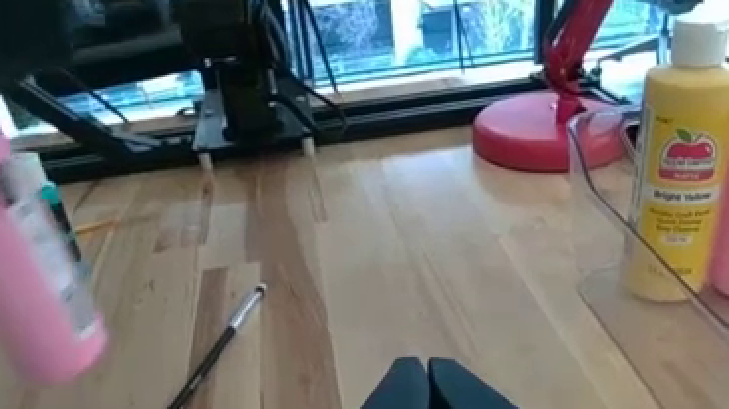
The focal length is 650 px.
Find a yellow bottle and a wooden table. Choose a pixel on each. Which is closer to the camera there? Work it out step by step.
Yellow bottle: pixel (682, 161), depth ~ 35.0 cm
Wooden table: pixel (380, 251), depth ~ 48.6 cm
Compare the depths: 35.0 < 48.6
Closer to the camera: yellow bottle
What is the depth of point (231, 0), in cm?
58.7
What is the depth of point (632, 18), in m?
3.189
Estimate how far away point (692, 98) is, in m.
0.332
